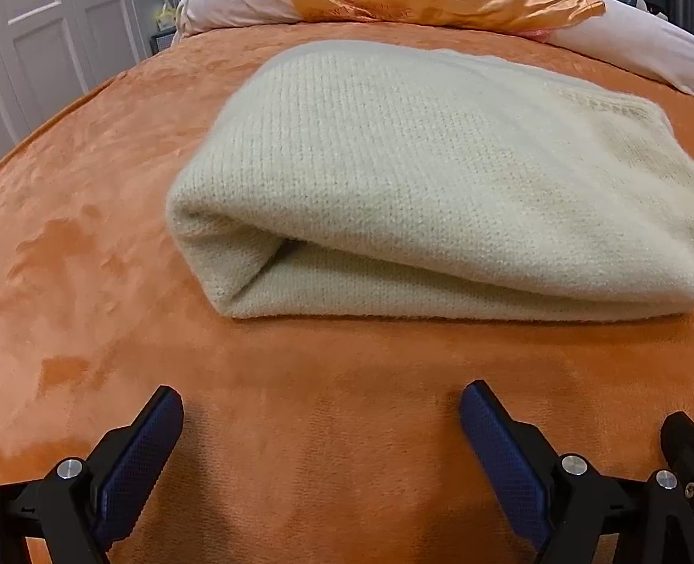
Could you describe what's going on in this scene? A cream knitted garment sits on a soft orange bedspread, with pillows at the far end of the bed. Two dark gripper fingers with blue pads reach in from the bottom of the view, and a white panelled door or cupboard is at the upper left.
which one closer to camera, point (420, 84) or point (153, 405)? point (153, 405)
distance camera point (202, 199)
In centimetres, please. 10
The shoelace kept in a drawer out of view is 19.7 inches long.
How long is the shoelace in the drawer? The shoelace is 19.7 inches long.
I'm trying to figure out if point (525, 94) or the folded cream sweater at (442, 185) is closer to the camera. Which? folded cream sweater at (442, 185)
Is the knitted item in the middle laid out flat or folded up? Folded up
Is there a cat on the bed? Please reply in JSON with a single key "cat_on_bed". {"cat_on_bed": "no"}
